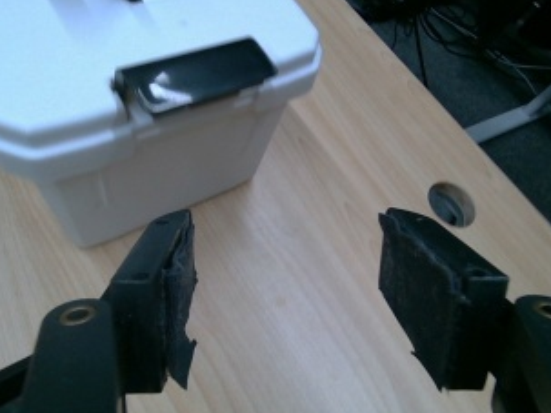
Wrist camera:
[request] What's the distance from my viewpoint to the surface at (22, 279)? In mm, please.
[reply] about 257mm
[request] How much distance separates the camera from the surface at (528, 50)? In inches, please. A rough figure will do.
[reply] about 69in
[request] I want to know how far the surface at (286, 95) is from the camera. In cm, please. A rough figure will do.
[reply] about 24cm
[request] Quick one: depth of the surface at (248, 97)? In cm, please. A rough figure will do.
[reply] about 22cm
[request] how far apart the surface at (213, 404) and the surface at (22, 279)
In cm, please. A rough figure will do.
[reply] about 15cm
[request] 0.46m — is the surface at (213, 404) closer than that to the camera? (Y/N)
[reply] Y
